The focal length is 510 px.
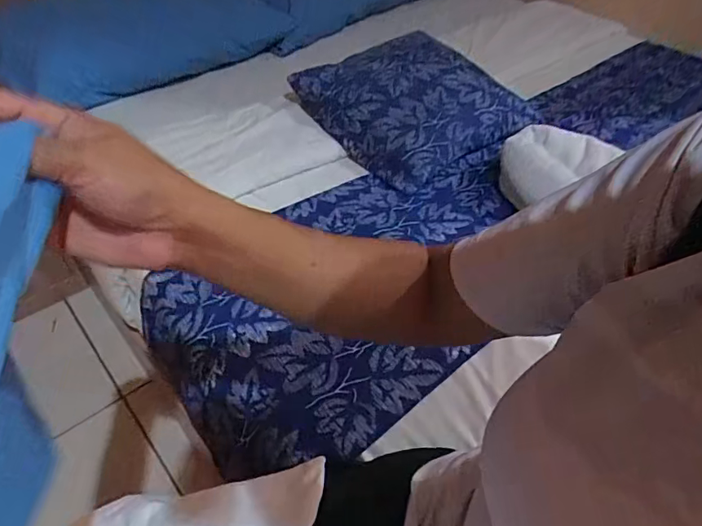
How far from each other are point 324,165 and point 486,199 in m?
0.299

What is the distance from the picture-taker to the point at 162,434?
3.671 ft

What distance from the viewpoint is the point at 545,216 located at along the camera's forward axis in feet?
1.068

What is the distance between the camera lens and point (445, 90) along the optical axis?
94.9 cm

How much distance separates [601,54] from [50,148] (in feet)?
4.733

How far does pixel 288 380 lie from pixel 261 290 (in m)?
0.335

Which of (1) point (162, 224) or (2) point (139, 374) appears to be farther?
(2) point (139, 374)

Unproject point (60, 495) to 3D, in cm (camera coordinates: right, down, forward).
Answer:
(-60.7, 48.7, 105.9)

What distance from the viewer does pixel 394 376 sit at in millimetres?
628

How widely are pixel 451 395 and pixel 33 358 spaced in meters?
1.007

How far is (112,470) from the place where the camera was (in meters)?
1.126

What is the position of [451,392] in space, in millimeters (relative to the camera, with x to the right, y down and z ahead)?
(123, 158, 619)

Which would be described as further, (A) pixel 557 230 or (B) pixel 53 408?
(B) pixel 53 408

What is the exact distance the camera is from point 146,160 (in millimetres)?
260

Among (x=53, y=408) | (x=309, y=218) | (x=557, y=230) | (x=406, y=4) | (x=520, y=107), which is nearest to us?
(x=557, y=230)

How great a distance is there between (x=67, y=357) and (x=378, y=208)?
33.30 inches

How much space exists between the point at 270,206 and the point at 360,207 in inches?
6.78

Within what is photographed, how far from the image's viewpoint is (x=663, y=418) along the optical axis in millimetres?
229

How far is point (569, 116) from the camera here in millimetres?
1046

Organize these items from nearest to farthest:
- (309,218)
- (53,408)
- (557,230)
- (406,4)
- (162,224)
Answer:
(162,224)
(557,230)
(309,218)
(53,408)
(406,4)

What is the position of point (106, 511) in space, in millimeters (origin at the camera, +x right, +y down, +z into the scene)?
(-218, 222, 451)

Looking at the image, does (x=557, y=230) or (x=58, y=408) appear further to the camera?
(x=58, y=408)

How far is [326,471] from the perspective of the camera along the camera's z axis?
510 mm
